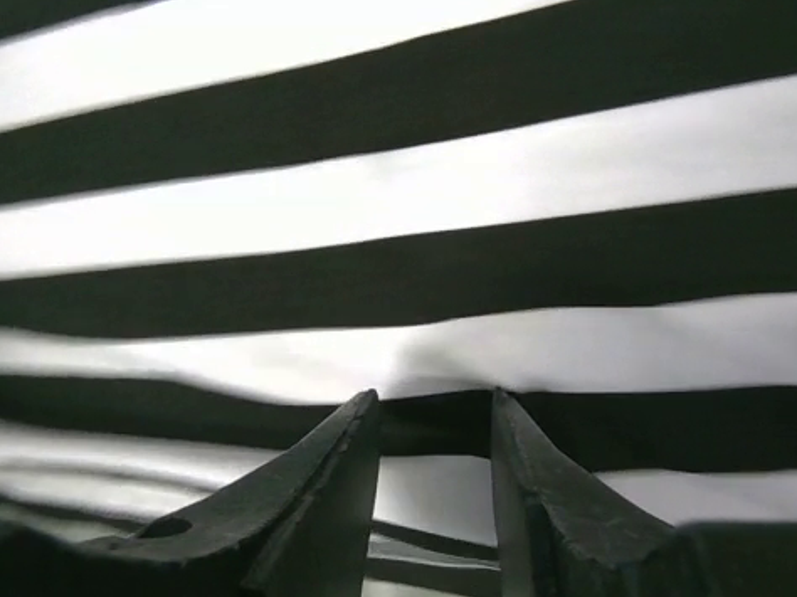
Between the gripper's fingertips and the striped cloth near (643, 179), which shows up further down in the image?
the gripper's fingertips

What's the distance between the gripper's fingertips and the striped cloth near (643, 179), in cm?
6.6

